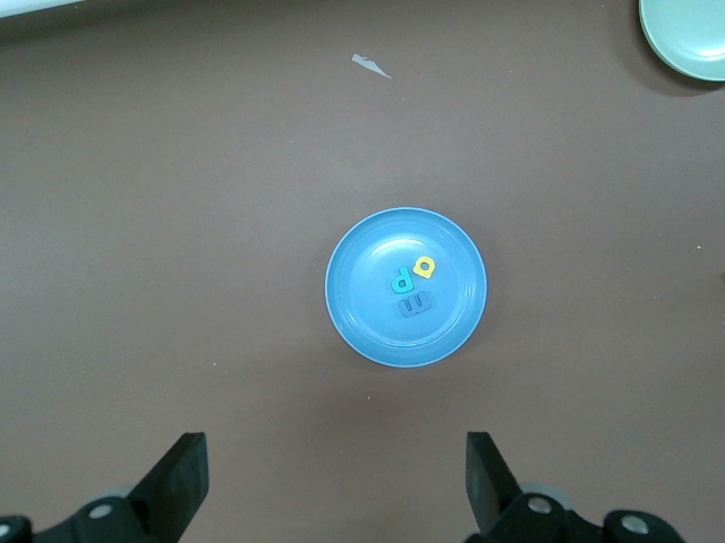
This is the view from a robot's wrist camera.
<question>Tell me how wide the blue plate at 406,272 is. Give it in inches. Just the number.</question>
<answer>7.7</answer>
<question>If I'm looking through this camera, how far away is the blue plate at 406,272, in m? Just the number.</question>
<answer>0.549</answer>
